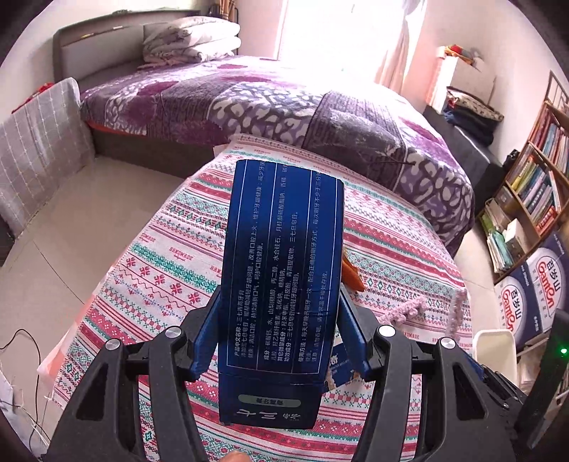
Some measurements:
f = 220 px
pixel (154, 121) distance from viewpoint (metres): 0.584
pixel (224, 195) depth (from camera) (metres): 0.374
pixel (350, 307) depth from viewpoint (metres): 0.091
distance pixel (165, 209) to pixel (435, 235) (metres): 0.577
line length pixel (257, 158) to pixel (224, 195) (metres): 0.142
